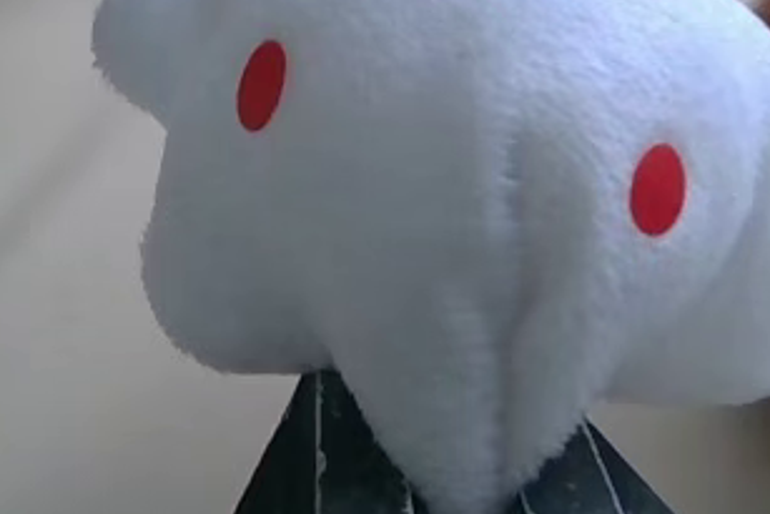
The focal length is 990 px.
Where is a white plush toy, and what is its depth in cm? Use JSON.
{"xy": [497, 169], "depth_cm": 6.6}
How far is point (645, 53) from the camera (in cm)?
7.1
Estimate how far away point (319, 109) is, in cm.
7.2
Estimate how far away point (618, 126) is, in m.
0.068
